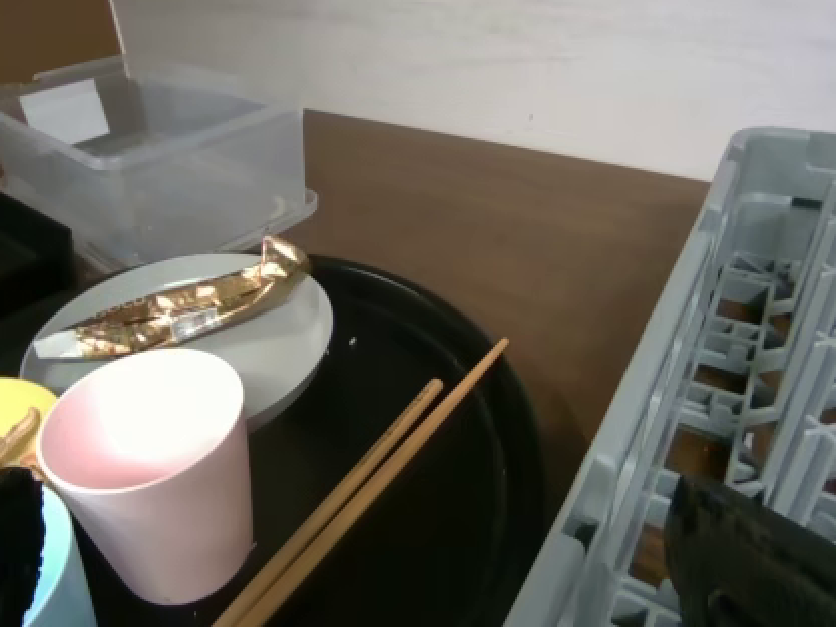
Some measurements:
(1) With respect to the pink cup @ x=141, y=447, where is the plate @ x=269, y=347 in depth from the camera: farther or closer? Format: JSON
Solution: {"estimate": "farther"}
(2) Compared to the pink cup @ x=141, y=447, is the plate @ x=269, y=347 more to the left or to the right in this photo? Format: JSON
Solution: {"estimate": "right"}
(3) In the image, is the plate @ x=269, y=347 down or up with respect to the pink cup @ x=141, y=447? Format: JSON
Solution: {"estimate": "up"}
